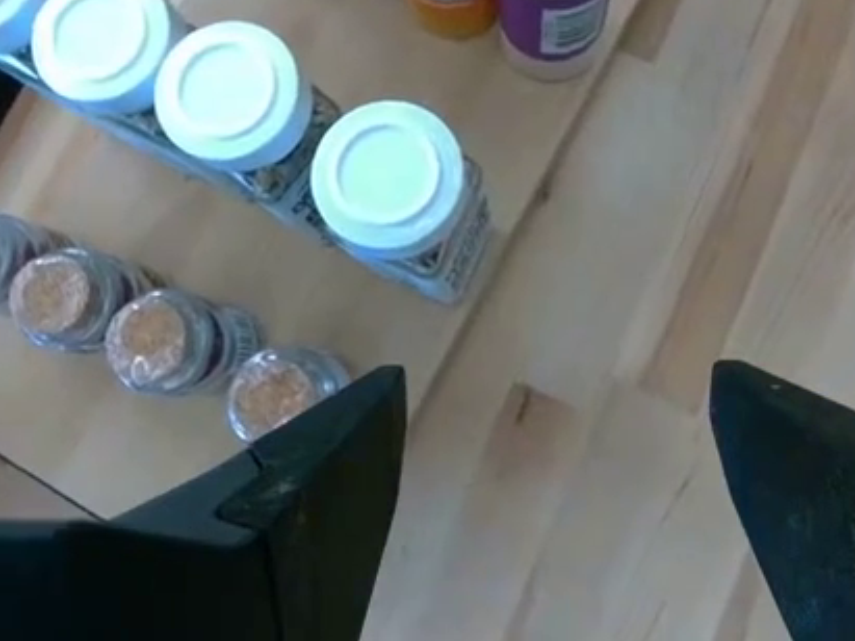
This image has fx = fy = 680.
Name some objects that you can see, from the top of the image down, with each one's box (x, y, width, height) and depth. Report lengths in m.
- white lid spice jar: [156, 21, 183, 216]; 0.203 m
- white lid spice jar: [312, 102, 179, 202]; 0.196 m
- white lid spice jar: [8, 248, 154, 104]; 0.245 m
- white lid spice jar: [104, 289, 160, 106]; 0.241 m
- white lid spice jar: [227, 348, 122, 95]; 0.237 m

